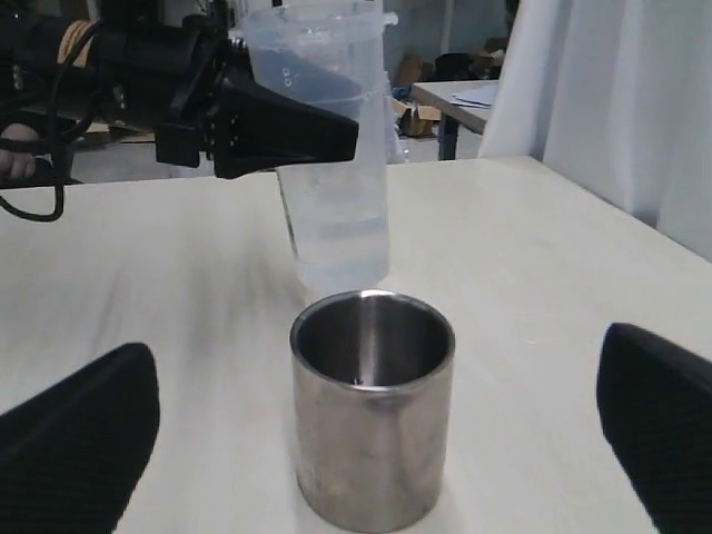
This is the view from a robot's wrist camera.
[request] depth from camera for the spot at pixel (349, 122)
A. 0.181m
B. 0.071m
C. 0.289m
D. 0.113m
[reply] C
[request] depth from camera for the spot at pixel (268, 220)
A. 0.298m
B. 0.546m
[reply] B
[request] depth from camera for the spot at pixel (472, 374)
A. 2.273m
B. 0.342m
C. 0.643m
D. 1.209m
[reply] B
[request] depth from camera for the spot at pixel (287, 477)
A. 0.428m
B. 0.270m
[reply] B
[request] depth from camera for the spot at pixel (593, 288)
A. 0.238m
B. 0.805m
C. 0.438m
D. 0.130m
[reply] C
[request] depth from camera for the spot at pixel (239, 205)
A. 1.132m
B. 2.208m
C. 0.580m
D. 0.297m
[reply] C
